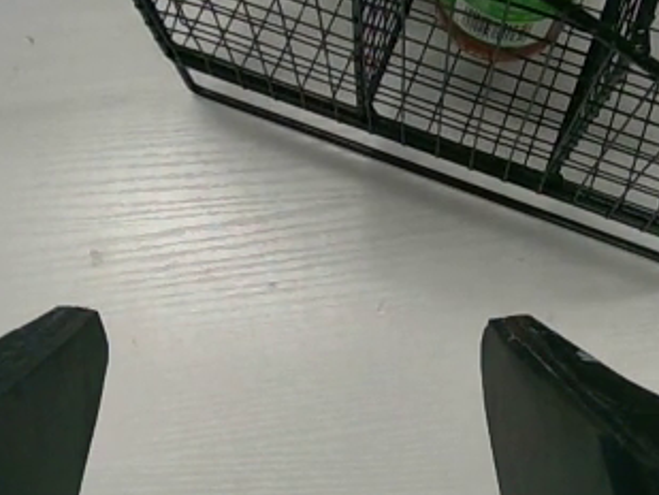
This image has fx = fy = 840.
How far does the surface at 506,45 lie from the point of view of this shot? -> 0.298 metres
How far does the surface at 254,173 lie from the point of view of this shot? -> 0.352 metres
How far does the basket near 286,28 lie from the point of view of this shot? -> 0.350 metres
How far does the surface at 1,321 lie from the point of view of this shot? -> 0.344 metres
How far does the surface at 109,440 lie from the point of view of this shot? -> 0.331 metres
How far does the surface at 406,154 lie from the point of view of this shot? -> 0.350 metres
